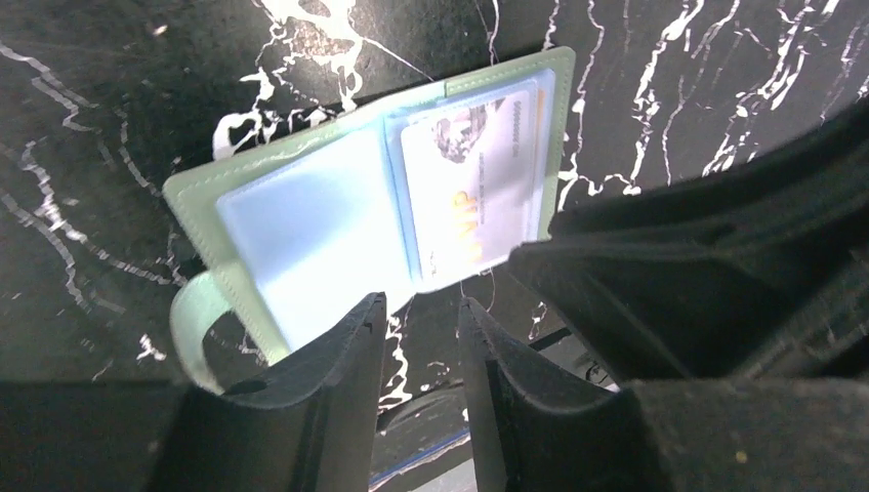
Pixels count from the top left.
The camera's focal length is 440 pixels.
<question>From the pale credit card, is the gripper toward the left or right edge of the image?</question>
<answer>left</answer>
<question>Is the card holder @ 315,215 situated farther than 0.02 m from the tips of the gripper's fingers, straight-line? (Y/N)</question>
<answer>Y</answer>
